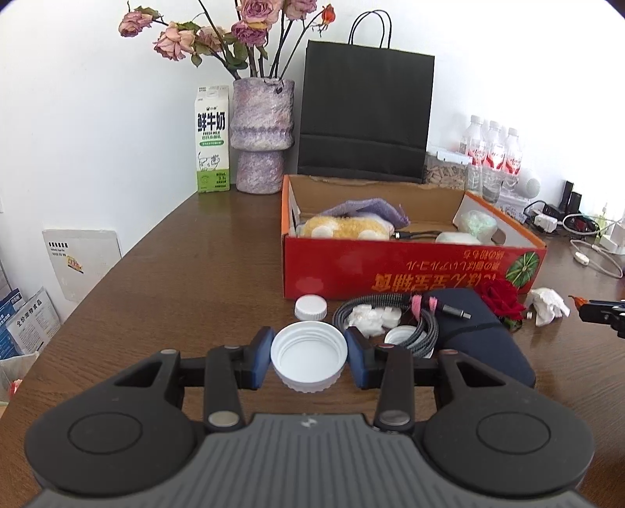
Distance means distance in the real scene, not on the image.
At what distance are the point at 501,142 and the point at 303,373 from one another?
743 millimetres

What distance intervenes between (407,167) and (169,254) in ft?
1.515

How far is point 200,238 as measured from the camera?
0.399 m

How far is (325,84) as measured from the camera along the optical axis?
48.1 centimetres

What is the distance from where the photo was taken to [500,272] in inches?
11.24

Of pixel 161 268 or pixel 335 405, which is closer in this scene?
pixel 335 405

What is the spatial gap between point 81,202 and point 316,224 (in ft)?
2.790

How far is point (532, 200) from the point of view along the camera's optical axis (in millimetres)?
617

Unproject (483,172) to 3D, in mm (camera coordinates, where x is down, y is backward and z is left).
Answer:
(-200, -547, -386)

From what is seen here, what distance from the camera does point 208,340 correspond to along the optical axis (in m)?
0.233

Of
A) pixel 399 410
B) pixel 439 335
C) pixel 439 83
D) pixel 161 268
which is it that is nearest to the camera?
pixel 399 410

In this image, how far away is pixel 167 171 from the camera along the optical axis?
67.2 centimetres

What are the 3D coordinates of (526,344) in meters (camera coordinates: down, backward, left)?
(0.085, -0.234, -0.225)

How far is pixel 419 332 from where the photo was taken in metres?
0.220

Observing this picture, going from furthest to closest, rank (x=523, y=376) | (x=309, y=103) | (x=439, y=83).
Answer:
(x=439, y=83), (x=309, y=103), (x=523, y=376)

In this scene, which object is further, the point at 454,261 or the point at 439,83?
the point at 439,83

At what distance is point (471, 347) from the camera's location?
200 millimetres

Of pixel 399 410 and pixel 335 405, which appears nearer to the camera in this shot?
pixel 399 410

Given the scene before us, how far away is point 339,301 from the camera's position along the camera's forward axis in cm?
29.0

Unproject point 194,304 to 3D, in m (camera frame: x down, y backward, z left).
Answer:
(0.042, -0.273, 0.115)

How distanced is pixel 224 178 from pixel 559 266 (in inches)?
27.45

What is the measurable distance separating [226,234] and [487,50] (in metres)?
0.749

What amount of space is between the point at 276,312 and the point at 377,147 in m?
0.410
